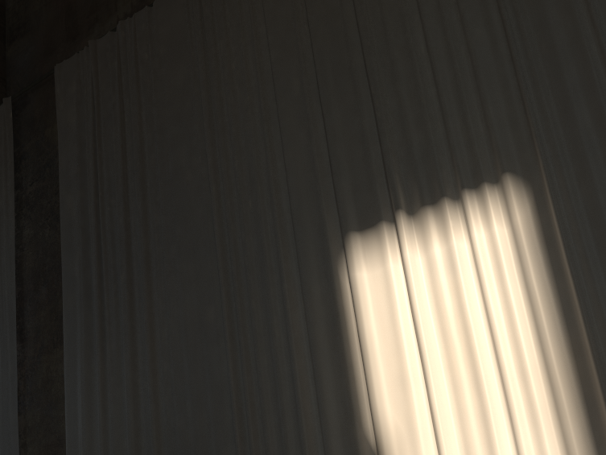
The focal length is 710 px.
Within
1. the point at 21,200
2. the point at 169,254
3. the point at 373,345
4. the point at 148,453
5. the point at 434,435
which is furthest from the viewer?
the point at 21,200

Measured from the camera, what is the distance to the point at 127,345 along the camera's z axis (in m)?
8.24

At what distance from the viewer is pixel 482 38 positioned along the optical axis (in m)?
7.11

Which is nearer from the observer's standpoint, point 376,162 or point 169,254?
point 376,162

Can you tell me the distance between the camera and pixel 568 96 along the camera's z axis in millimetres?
6436

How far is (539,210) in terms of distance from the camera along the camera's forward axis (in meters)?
6.26

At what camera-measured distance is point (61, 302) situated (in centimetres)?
943

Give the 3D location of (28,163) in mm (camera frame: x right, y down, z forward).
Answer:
(-4060, -924, 10745)

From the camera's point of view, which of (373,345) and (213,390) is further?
(213,390)

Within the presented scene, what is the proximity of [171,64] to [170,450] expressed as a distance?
15.9 feet

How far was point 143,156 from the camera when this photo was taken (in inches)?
362

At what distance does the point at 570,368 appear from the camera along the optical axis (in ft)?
18.5

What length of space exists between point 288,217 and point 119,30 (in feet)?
13.8

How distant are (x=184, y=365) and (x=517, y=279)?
370cm

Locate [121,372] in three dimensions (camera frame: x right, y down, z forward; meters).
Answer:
(-2.18, 1.71, 8.28)

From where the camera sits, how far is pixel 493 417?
5.79 metres

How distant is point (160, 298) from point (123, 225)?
1.21 metres

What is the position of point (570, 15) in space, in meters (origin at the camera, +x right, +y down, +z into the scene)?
(2.35, -1.83, 6.69)

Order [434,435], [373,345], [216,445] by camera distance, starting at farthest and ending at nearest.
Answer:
[216,445], [373,345], [434,435]

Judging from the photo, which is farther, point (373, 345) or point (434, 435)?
point (373, 345)

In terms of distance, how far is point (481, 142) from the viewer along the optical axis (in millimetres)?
6766

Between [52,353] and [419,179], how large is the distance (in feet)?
17.7

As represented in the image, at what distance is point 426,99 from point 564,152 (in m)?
1.50
